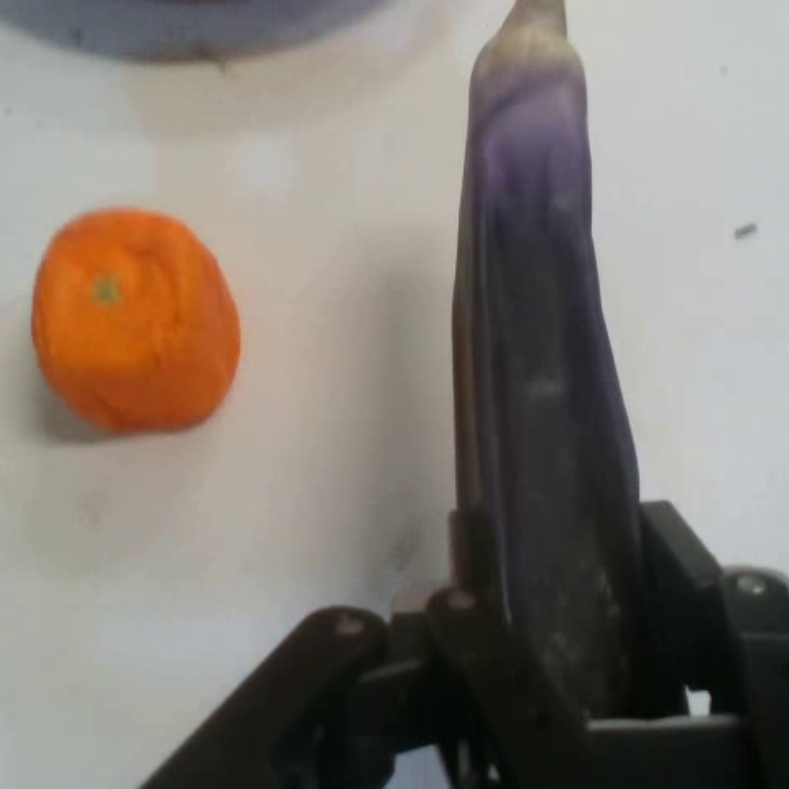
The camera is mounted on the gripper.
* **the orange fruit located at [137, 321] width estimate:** 7 cm
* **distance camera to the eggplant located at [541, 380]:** 17 cm
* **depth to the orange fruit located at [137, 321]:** 28 cm
